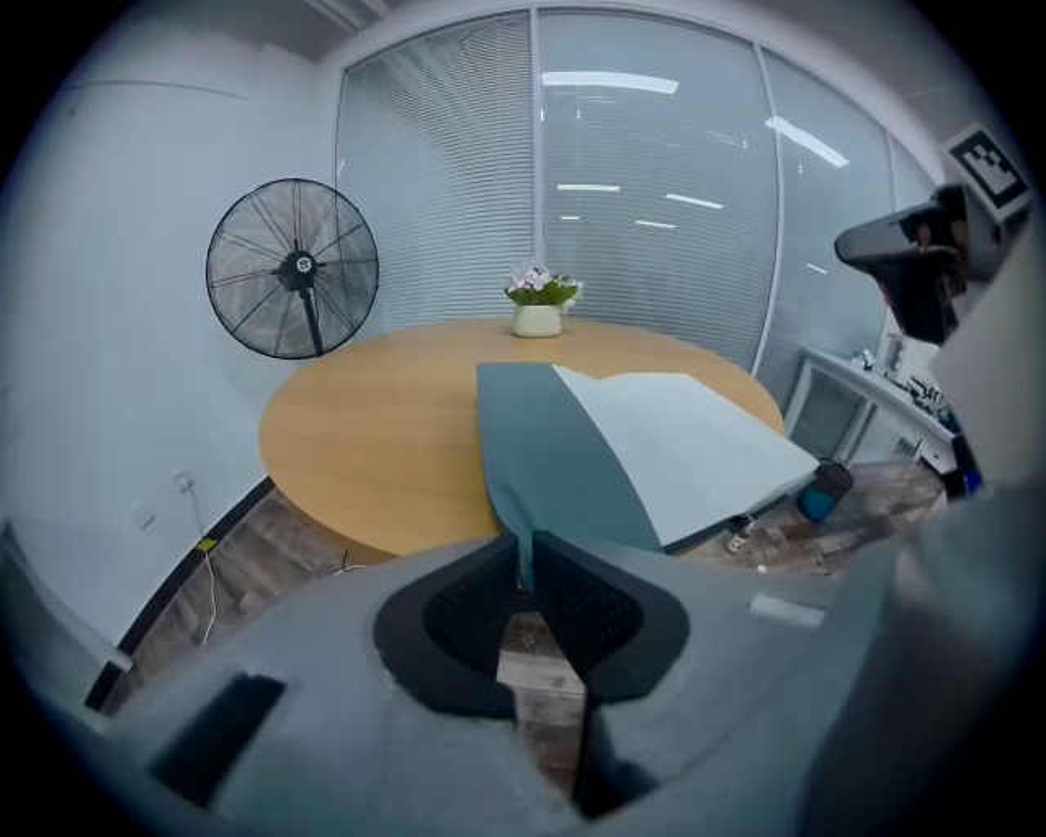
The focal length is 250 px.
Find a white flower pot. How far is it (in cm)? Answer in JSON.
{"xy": [538, 311], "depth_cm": 55.6}
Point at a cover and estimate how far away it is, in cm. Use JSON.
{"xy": [549, 448], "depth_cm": 16.0}
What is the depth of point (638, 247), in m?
0.833
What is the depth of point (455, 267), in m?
0.982
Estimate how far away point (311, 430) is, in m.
0.217
